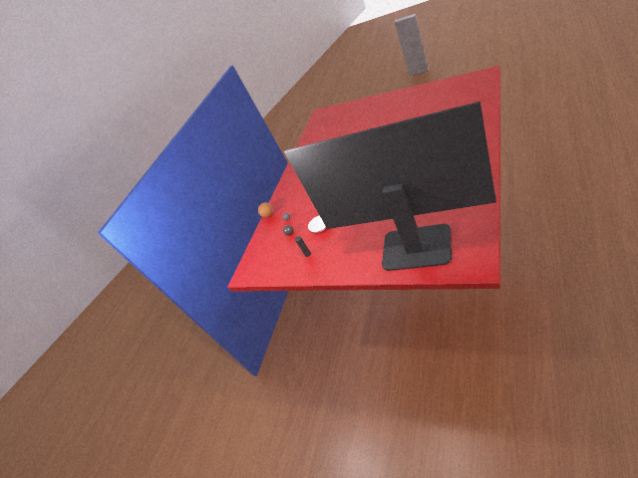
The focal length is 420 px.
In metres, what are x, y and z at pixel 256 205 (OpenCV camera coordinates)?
(-0.357, -0.191, 2.386)

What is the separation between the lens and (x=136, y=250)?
5.423ft

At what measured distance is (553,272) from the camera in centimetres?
200.3

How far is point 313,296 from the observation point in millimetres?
2514

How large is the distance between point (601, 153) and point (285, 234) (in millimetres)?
1947

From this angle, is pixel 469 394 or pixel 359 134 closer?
pixel 359 134

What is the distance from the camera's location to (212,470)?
2.011m

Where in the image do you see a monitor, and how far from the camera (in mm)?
(401, 179), 1155 mm

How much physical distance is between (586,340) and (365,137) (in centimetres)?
138.1

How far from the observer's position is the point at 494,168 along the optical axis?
1.460 meters

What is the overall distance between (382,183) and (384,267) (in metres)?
0.299

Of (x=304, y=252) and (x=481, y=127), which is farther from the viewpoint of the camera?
(x=304, y=252)

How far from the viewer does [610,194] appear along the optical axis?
216.9 cm

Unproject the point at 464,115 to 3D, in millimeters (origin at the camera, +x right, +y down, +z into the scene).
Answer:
(341, -292, 978)

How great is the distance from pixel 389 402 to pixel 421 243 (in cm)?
94.4

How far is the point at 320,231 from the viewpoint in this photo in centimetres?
158.1

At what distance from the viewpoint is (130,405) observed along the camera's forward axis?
8.220 ft

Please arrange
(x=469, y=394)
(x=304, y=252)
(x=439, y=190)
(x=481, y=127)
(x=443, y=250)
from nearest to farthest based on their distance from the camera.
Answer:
(x=481, y=127)
(x=439, y=190)
(x=443, y=250)
(x=304, y=252)
(x=469, y=394)
